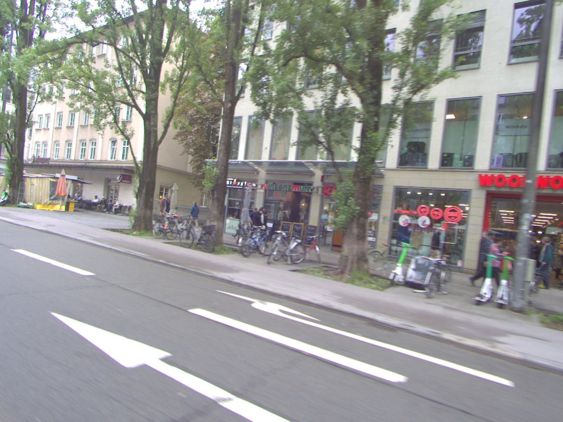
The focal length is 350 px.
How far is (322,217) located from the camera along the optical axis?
18.5m

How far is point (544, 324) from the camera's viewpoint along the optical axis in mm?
7254

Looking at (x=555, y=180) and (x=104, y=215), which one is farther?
(x=104, y=215)

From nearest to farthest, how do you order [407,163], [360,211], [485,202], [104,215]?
1. [360,211]
2. [485,202]
3. [407,163]
4. [104,215]

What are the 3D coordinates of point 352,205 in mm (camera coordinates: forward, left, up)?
(10236, -2094, 164)

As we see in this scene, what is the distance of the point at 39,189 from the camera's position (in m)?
24.1

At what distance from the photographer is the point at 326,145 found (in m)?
10.3

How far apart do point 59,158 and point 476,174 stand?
37142 mm

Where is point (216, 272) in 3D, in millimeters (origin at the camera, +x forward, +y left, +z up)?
(8704, 1613, -1495)

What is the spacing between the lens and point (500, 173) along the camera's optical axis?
45.9 feet

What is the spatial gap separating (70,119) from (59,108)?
2.45 m

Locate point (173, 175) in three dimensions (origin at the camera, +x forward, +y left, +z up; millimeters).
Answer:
(30325, 9338, 2928)

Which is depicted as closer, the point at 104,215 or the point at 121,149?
the point at 104,215

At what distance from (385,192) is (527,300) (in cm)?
927

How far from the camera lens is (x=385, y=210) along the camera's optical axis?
16535mm

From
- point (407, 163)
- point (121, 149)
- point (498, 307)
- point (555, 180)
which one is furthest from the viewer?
point (121, 149)

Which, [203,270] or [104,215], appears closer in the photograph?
[203,270]

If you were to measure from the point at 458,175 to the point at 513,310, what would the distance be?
827 centimetres

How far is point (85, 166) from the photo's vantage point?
96.8 feet

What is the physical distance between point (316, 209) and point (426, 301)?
36.0ft

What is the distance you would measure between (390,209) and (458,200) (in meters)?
3.21

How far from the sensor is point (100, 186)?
30749 millimetres

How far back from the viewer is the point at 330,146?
10.4m
